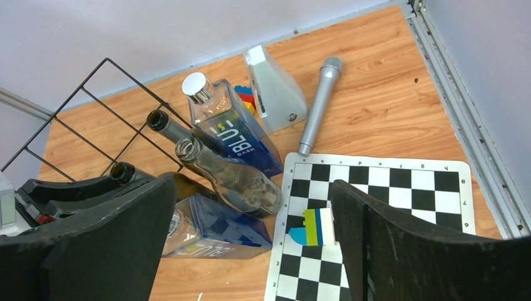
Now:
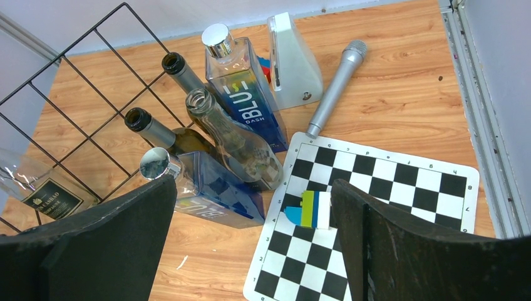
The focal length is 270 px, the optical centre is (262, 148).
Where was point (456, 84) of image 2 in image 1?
[432, 83]
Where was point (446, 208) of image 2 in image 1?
[444, 205]
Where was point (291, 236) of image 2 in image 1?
[300, 256]
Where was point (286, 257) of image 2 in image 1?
[298, 279]
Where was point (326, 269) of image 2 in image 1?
[339, 284]
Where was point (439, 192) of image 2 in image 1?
[434, 190]
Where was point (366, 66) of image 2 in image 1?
[344, 79]
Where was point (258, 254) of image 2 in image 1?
[271, 280]
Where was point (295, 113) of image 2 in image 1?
[285, 135]
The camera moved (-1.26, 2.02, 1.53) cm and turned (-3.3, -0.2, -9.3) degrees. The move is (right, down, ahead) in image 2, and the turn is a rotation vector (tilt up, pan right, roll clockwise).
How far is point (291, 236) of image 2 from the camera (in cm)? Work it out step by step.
Same point in image 1: (300, 256)
Lens distortion: small
With the camera's turn undone = (300, 256) rotated by (3.3, 0.2, 9.3) degrees = (284, 243)
Shift in x = 284 − 291 = -7 px, too small to triangulate
Estimated depth ≈ 49.8 cm
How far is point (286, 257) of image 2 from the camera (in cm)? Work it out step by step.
Same point in image 1: (298, 279)
Lens distortion: small
With the camera's turn undone = (298, 279) rotated by (3.3, 0.2, 9.3) degrees = (278, 264)
Shift in x = 278 − 286 = -8 px, too small to triangulate
Estimated depth ≈ 48.7 cm
